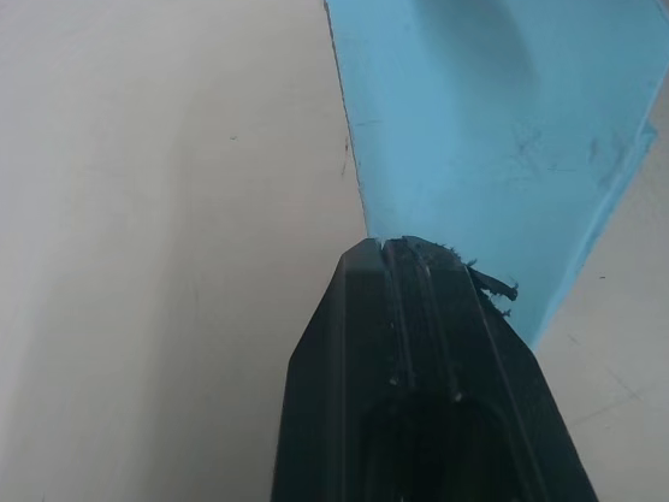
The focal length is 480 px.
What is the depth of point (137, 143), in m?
0.13
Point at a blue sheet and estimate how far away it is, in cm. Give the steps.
Position in the image: (503, 68)
Endpoints: (329, 10), (629, 180)
Apparent span = sqrt((629 - 329)**2 + (180 - 10)**2) = 345 px
Actual span ~ 9.0 cm
Depth = focal length * actual span / apparent span = 480 * 9.0 / 345 = 12.5 cm
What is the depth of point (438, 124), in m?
0.11
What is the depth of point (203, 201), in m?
0.12
